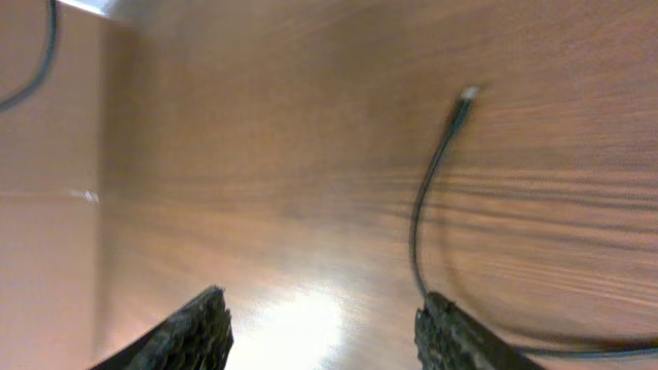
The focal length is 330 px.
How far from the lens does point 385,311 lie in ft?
0.81

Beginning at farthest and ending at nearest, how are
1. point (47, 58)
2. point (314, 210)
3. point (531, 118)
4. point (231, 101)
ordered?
point (47, 58), point (231, 101), point (314, 210), point (531, 118)

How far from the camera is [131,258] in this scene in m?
0.61

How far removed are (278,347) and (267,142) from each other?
206 millimetres

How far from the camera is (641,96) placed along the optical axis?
0.515 ft

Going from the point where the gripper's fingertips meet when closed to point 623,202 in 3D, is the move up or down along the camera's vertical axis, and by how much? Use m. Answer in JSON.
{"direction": "up", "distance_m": 0.026}

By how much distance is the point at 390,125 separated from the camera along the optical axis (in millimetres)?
250

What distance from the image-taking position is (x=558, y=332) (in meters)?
0.17

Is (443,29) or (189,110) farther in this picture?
(189,110)

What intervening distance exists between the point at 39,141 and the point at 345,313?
29.89 inches

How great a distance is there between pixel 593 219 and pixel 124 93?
772 millimetres

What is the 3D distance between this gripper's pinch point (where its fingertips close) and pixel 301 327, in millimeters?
233

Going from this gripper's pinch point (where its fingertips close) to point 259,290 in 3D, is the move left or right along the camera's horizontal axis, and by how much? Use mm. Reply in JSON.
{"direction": "left", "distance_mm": 69}

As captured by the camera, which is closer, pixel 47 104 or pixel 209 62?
pixel 209 62

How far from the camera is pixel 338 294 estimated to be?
0.909 feet

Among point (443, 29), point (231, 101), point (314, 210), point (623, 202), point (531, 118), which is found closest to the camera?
point (623, 202)

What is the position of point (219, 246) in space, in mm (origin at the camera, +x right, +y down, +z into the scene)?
(-130, 76, 406)

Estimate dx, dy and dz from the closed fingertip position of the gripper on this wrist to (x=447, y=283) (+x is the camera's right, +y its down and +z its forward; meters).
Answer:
(0.079, 0.030, 0.121)

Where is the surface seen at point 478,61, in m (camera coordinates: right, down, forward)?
(0.096, -0.077, 0.208)

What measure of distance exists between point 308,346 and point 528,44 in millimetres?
283

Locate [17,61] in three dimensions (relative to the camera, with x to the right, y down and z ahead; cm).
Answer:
(-61.3, -24.4, 65.9)

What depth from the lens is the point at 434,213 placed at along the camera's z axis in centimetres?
22.4

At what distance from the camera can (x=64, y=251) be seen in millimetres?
704

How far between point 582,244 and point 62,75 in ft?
3.03

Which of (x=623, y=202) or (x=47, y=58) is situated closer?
(x=623, y=202)

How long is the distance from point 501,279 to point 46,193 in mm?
843

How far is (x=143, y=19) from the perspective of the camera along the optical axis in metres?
0.62
